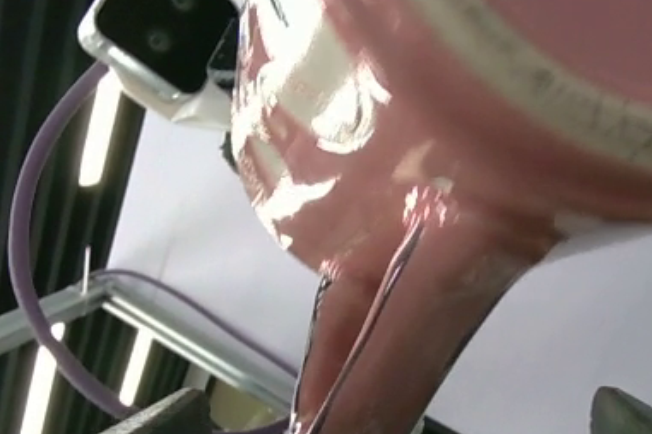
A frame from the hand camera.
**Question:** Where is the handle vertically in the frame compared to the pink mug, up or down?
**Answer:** Down.

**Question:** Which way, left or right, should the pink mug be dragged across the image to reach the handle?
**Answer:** Left.

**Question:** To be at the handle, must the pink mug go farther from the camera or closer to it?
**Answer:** Farther.

